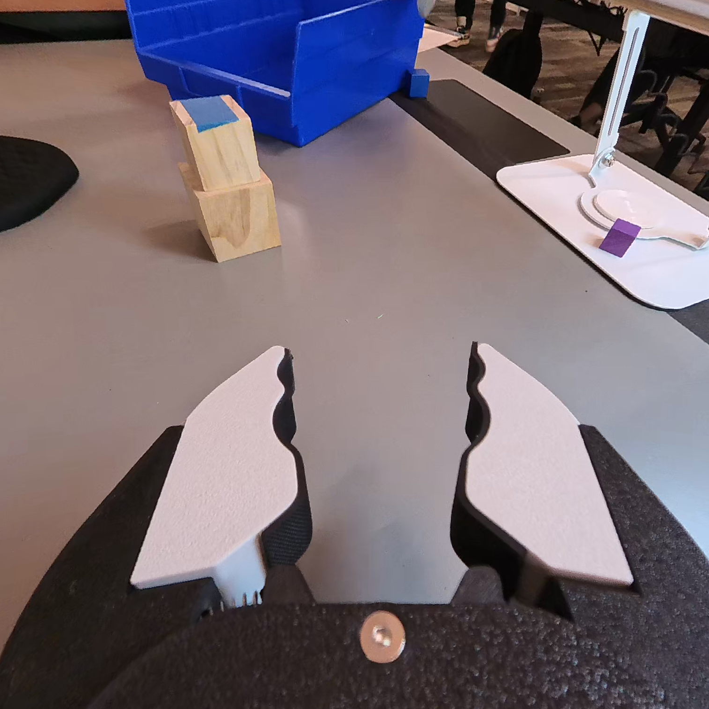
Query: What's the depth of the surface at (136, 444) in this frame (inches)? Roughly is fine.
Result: 8 in
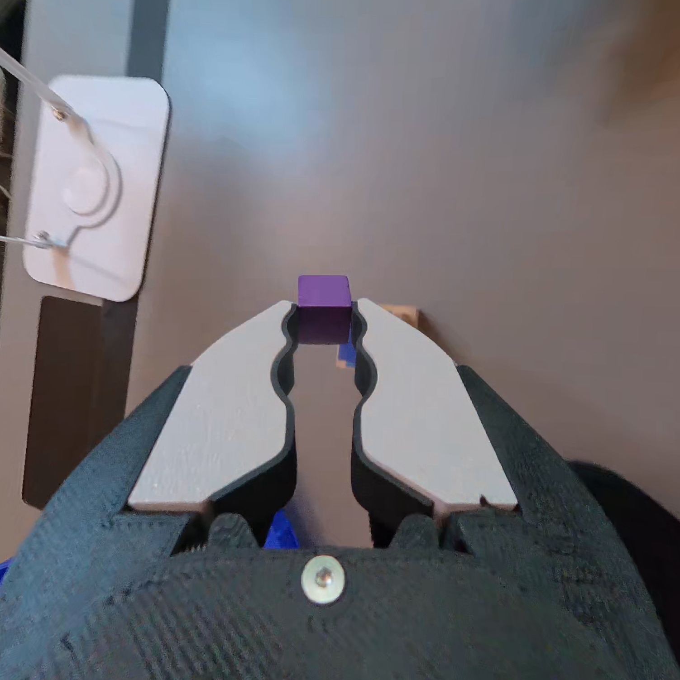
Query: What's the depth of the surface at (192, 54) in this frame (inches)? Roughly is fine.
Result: 13 in
